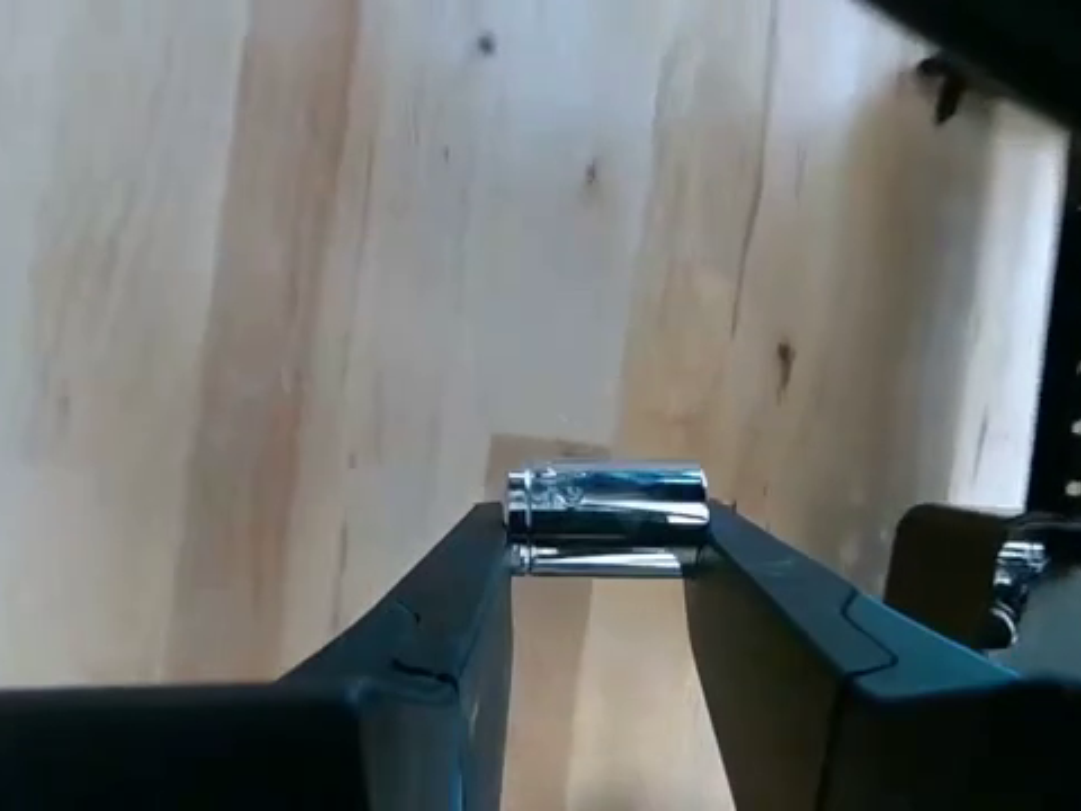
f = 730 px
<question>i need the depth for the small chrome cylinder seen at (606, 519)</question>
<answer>94 mm.</answer>
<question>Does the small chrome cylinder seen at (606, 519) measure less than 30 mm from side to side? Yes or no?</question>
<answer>Yes.</answer>
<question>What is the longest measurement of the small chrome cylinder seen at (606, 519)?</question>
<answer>26 mm.</answer>
